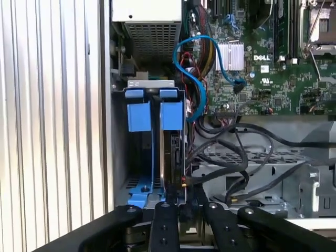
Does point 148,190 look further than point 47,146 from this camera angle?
No

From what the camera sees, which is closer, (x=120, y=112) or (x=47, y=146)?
(x=120, y=112)

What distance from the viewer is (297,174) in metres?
0.231

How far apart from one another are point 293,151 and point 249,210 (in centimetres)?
28.2

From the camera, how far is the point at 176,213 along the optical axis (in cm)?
10.0

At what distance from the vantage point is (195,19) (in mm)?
267

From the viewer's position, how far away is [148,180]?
0.890 feet

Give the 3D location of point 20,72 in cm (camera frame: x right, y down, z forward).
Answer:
(-24.3, -9.3, 33.9)

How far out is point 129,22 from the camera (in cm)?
18.4

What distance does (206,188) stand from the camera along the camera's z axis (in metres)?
0.247

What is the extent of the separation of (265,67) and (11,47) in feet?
1.358

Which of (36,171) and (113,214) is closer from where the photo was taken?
(113,214)

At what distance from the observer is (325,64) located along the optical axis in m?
0.335

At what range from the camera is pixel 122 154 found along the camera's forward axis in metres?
0.243

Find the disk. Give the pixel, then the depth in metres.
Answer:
(173,152), 0.203 metres

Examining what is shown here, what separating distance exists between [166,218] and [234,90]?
0.278 m

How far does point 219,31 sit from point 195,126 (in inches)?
6.09

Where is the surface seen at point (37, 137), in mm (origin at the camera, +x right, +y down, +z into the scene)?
(-218, 15, 345)
